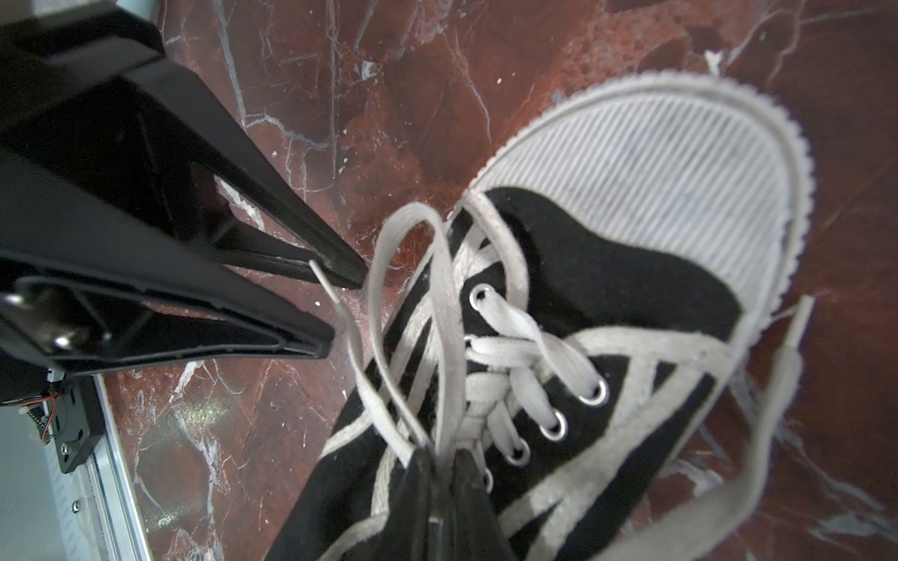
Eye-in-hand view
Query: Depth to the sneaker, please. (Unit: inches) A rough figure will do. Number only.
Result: 3
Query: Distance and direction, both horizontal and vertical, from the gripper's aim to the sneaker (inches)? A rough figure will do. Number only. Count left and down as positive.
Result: (-2, -2)
